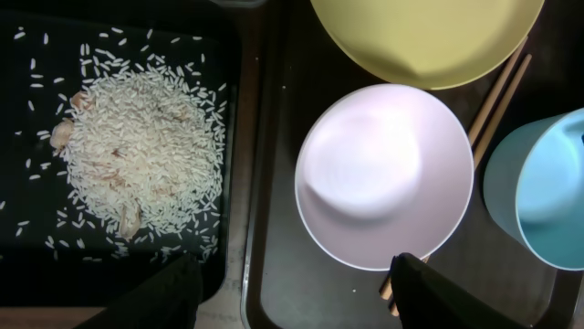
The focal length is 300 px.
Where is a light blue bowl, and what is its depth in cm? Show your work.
Pixel: (534, 173)
Endpoints: (533, 122), (533, 252)
Size in the image = 252 - 122 = 130 px
Actual size ≈ 10.3 cm
Distance from the camera = focal length · actual size / size in the image = 300 · 10.3 / 130 = 23.8 cm
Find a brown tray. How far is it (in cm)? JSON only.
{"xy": [301, 284], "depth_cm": 23.8}
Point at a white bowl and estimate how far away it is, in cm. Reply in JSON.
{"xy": [386, 169], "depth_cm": 23.4}
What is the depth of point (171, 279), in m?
0.079
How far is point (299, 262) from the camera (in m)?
0.236
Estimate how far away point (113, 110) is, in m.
0.200
